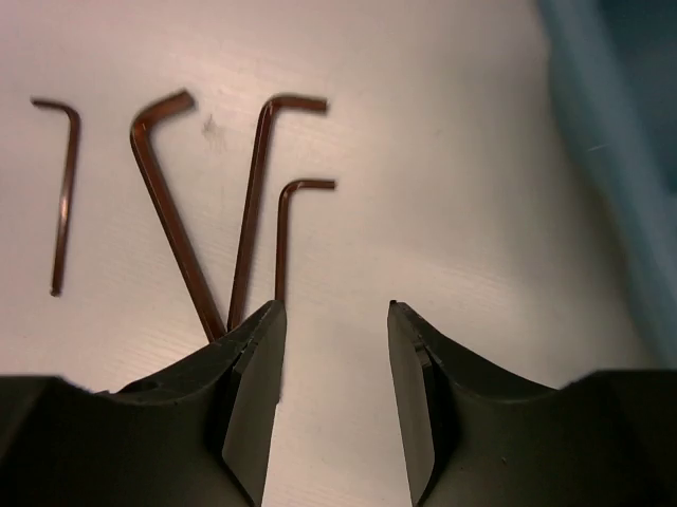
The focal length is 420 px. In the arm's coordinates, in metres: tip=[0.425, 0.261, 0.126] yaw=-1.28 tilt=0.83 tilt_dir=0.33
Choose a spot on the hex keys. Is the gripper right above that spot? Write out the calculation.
Hex keys: at (254, 202)
Going straight down, the gripper lands at: (346, 279)
Gap right in the picture ≈ -0.057 m
Gap up in the picture ≈ 0.048 m
Picture right, in the arm's axes = (cos(yaw), sin(yaw)) = (cos(-1.28), sin(-1.28)) = (0.287, -0.958)
Picture up, in the arm's axes = (-sin(yaw), cos(yaw)) = (0.958, 0.287)
Move = gap right × picture right + gap up × picture up = -0.057 × (0.287, -0.958) + 0.048 × (0.958, 0.287) = (0.030, 0.068) m
Target = tip + move = (0.425, 0.261) + (0.030, 0.068) = (0.455, 0.329) m
Distance to move = √(0.030² + 0.068²) = 0.074 m
Lined up (within 0.02 m)? 0.074 ≥ 0.02, so no
